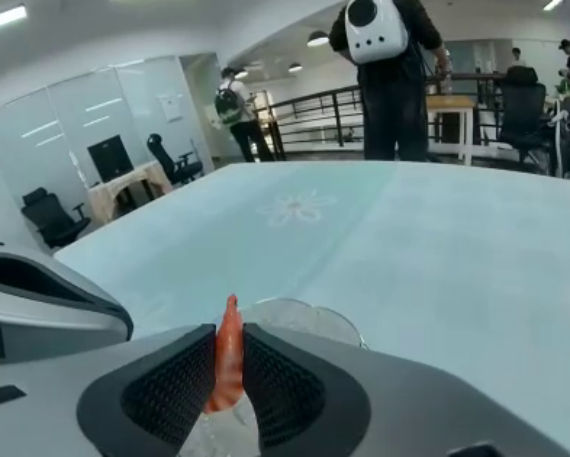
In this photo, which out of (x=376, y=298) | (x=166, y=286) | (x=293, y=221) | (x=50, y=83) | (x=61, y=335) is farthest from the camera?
(x=50, y=83)

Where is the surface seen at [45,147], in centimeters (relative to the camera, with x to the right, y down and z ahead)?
(-299.6, -103.1, 165.9)

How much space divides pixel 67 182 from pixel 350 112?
444.0 centimetres

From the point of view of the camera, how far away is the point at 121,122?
2357mm

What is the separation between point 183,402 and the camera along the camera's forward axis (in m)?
0.077

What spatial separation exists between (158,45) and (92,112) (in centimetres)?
151.3

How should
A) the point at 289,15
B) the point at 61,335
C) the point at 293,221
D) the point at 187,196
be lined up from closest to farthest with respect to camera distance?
the point at 61,335
the point at 293,221
the point at 187,196
the point at 289,15

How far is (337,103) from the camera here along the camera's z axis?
3153 millimetres

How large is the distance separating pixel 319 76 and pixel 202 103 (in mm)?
2335

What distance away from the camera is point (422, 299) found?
221 millimetres

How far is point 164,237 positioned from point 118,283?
15.5 centimetres

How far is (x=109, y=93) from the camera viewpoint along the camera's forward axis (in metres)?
2.113

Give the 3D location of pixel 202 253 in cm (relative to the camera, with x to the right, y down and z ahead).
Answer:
(-14.8, 4.6, 37.7)

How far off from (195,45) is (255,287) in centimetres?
429.7

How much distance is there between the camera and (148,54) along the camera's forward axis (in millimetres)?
2323

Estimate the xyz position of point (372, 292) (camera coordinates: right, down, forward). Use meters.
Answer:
(0.099, 0.072, 0.246)

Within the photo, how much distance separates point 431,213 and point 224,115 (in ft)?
8.637

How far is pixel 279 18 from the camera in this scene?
2.494 m

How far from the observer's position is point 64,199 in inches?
78.50

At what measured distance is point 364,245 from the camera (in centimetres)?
31.4

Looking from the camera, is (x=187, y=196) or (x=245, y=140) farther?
(x=245, y=140)

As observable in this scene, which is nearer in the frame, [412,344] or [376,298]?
[412,344]

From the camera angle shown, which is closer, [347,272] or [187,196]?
[347,272]
